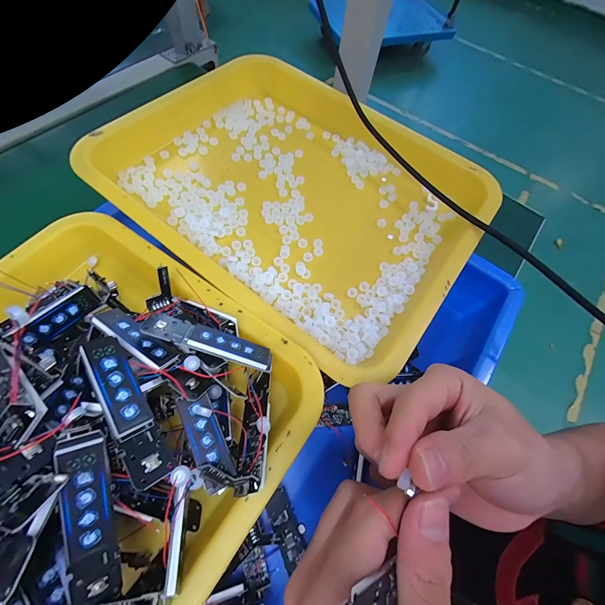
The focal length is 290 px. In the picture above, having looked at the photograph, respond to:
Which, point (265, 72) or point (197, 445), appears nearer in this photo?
point (197, 445)

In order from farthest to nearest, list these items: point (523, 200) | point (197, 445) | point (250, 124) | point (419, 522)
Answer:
point (523, 200) > point (250, 124) > point (197, 445) > point (419, 522)

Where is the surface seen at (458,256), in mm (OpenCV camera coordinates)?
(133, -39, 245)

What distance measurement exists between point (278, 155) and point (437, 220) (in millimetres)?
179

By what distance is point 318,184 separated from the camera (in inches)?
11.61

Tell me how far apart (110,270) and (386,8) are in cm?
40.0

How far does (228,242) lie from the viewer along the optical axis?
0.26 meters

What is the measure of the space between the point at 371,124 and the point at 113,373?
12.19 inches

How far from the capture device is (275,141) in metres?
0.32

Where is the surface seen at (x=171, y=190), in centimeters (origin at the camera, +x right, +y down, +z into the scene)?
(-12.5, -10.7, 27.3)

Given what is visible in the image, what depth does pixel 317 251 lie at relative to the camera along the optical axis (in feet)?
0.86

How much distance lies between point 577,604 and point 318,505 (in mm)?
191

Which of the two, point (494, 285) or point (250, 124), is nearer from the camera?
point (494, 285)

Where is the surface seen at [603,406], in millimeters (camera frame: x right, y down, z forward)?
(1093, 376, 1040)

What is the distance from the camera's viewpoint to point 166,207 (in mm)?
266

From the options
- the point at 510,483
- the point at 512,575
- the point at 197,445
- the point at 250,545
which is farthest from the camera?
the point at 512,575

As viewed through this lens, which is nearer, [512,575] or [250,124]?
[512,575]

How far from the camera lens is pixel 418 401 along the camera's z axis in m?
0.14

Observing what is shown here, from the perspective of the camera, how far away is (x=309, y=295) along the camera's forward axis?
24.3 cm

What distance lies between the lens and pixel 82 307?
193mm

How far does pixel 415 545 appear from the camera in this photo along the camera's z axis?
10.8 cm

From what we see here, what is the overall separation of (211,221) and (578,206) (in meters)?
2.12

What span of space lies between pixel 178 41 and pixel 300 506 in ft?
2.30
